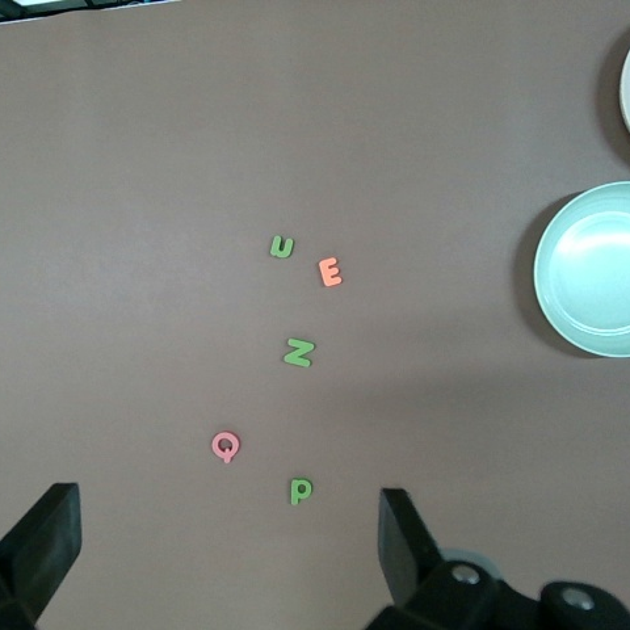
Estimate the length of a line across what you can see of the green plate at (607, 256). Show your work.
True span ≈ 19.2 cm
Edges: (606, 185), (606, 355)
Span in pixels = 355 − 185 = 170 px
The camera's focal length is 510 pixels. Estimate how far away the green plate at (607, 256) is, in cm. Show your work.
Distance from the camera = focal length × true span ÷ span in pixels = 510 × 19.2 ÷ 170 = 57.6 cm
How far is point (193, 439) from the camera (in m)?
0.637
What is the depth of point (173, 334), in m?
0.630
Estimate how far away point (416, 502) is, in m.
0.626
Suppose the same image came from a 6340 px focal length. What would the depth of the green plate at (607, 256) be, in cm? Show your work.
Distance from the camera = focal length × true span ÷ span in pixels = 6340 × 19.2 ÷ 170 = 716.0 cm
